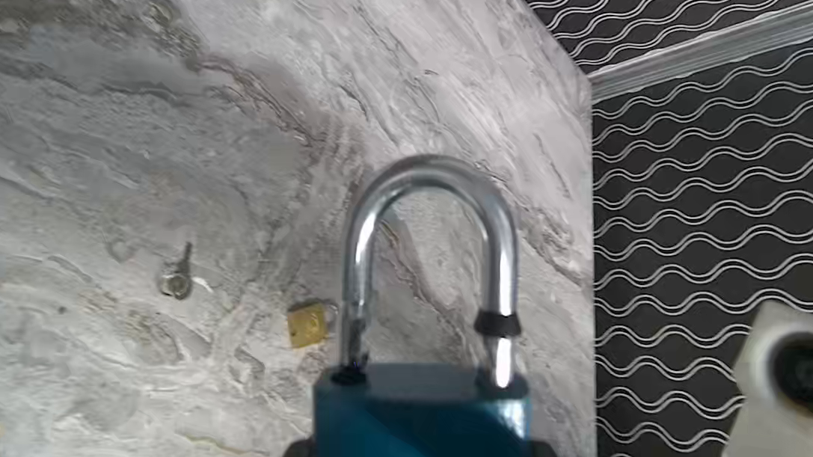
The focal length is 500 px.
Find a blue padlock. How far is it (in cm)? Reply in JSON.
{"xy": [424, 453], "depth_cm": 8.1}
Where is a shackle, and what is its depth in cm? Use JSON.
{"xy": [419, 173], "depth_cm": 9.0}
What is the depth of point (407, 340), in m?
0.438
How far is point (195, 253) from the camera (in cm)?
31.2
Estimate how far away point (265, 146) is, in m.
0.361
